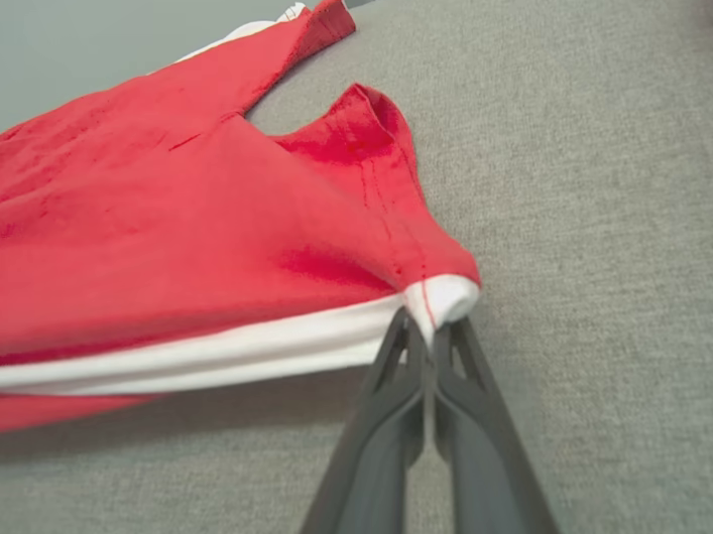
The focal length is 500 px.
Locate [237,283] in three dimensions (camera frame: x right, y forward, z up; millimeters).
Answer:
(-36, 159, -5)

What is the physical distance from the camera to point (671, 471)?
0.321ft

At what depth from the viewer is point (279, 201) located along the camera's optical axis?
0.533 ft

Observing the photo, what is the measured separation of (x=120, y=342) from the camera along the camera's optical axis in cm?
16.1

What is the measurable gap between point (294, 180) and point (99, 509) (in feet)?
0.38

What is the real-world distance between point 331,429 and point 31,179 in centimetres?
23.4

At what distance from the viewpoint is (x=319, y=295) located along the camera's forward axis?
138 mm

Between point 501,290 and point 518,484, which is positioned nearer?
point 518,484

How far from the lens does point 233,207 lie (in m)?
0.18

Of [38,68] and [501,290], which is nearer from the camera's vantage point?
[501,290]

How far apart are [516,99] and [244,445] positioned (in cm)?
15.8

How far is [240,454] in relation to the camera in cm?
14.3

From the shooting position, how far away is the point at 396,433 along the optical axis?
0.07 meters

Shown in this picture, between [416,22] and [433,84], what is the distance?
0.251 feet

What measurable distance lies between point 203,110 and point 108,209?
8.0 centimetres

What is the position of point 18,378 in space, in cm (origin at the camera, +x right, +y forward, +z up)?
(-10.5, 16.5, -3.5)

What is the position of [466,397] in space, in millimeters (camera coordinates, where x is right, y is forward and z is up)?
(17, 76, -21)

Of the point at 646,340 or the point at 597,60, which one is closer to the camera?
the point at 646,340

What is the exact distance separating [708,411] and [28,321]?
20.3 cm

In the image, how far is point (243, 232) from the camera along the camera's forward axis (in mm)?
172

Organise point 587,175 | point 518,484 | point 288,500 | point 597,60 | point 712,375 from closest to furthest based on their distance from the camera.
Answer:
point 518,484 → point 712,375 → point 288,500 → point 587,175 → point 597,60

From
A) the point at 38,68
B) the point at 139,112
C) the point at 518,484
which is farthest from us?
the point at 38,68

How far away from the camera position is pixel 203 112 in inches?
10.90
